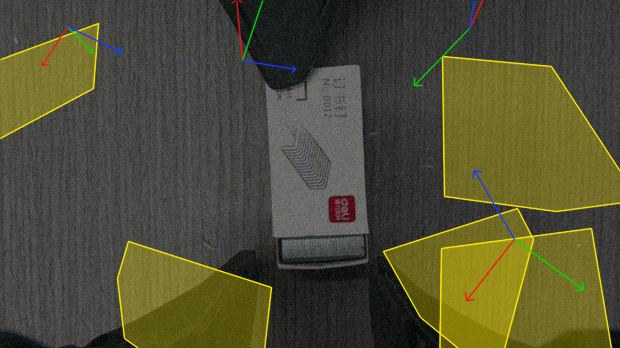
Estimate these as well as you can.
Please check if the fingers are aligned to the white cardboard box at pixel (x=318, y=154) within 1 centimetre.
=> No.
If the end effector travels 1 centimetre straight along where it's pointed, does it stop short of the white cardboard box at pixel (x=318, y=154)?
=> Yes.
